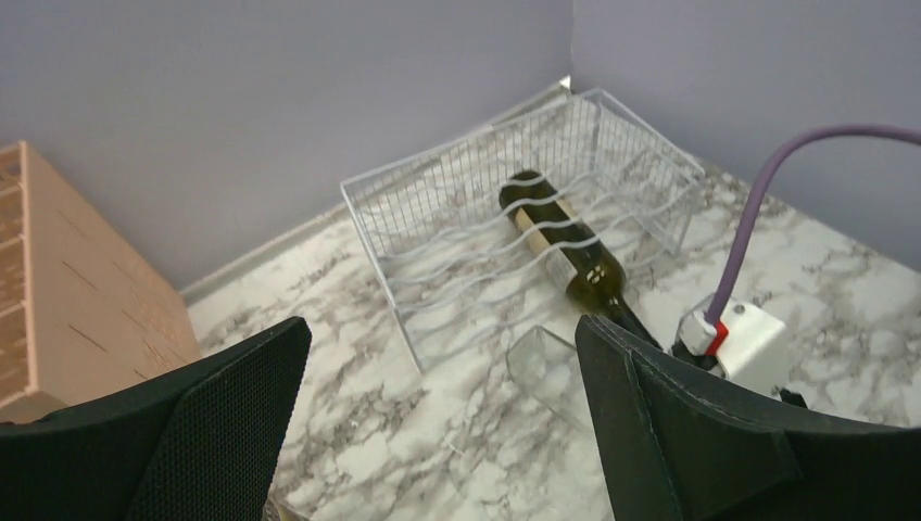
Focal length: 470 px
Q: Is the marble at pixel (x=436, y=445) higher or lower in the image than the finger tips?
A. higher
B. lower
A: B
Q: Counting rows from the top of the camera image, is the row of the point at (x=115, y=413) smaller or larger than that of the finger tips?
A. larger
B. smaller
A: A
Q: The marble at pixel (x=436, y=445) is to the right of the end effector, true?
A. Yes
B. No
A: B
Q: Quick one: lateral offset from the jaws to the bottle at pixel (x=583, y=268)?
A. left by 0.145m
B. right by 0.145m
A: B
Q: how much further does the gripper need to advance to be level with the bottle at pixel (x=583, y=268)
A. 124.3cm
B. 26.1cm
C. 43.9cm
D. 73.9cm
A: B
